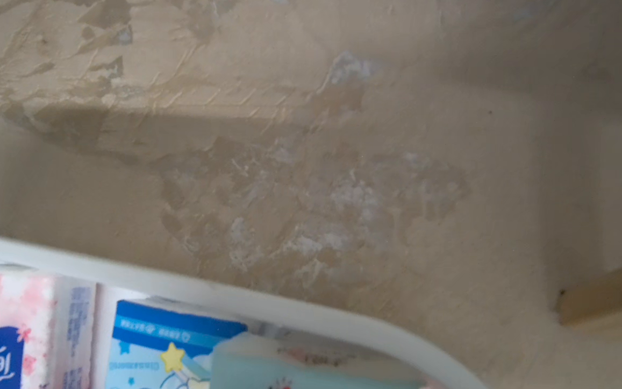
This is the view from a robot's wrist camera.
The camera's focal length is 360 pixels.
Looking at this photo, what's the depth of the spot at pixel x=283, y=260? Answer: 15.0cm
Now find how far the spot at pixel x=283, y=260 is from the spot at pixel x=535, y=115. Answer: 10.9cm
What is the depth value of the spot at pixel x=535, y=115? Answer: 14.9cm
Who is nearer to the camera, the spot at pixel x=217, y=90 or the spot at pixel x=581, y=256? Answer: the spot at pixel x=581, y=256
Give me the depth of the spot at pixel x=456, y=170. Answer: 14.9cm
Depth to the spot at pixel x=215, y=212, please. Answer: 15.8cm
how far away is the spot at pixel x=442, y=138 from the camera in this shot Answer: 15.1cm
